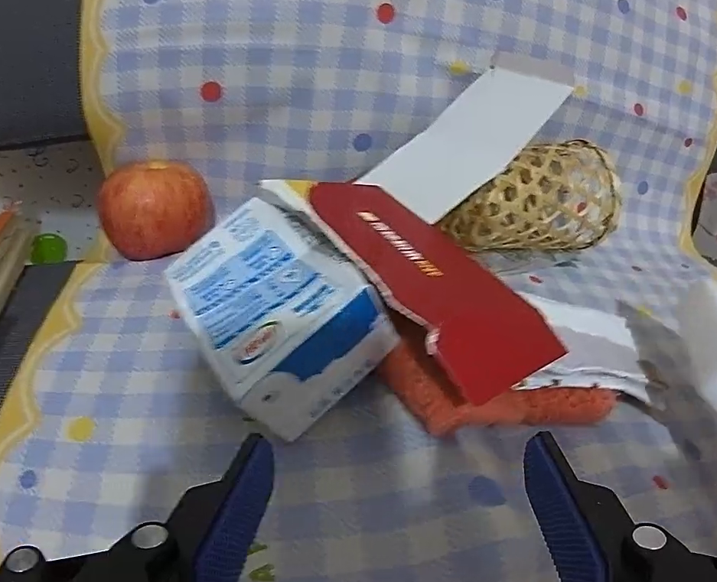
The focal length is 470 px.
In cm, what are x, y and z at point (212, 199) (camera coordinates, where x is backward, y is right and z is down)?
(-33.8, -11.0, -6.9)

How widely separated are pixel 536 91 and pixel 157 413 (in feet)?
0.961

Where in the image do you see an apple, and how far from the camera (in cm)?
(154, 208), 28.2 cm

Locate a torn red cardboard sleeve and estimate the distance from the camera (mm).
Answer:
(448, 292), 189 mm

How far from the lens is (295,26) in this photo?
0.273 m

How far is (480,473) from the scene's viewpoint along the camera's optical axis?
0.546 ft

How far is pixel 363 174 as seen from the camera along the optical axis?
353mm

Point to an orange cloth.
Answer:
(509,407)

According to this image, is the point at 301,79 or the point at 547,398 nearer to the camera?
the point at 547,398

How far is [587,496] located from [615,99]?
0.389m

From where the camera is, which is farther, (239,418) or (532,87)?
(532,87)

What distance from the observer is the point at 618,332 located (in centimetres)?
22.9

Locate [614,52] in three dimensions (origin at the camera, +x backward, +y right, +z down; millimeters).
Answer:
(-328, 216, -213)

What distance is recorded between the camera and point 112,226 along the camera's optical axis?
0.284 metres

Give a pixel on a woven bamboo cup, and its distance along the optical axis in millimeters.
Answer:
(539, 196), 290 millimeters

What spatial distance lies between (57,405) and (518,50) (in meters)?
0.382

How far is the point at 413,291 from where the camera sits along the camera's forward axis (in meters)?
0.179

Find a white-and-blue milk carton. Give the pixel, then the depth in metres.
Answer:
[279,307], 0.184 metres

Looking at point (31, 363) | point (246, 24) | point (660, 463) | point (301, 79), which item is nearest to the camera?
point (660, 463)

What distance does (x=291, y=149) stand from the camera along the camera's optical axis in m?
0.326

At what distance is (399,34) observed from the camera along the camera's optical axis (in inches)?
11.58

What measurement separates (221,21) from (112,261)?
178 mm
